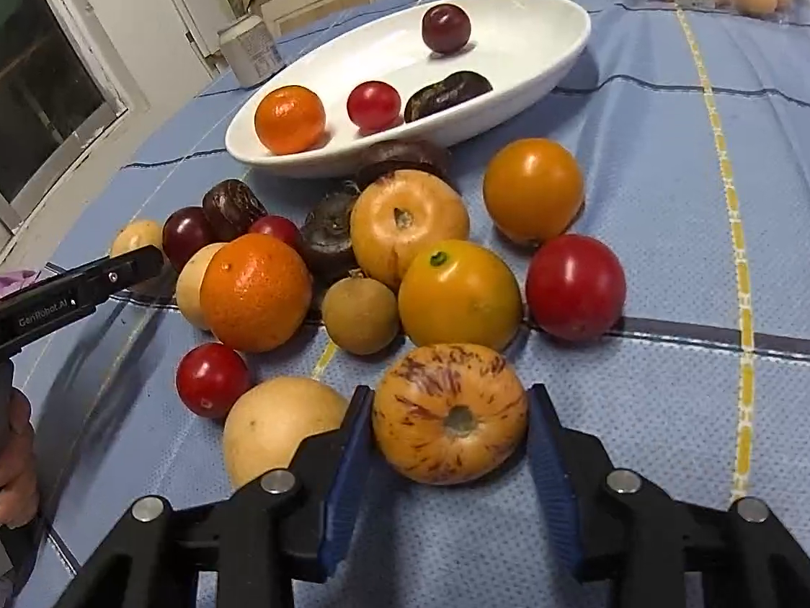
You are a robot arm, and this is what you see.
Splitting the image with a vertical line between the red tomato seen at (577, 287) and the pale round fruit seen at (277, 414), is the pale round fruit seen at (277, 414) in the left or right part?
left

Going to the pale round fruit seen at (277, 414) after the red tomato seen at (577, 287), would the gripper head left or right?
left

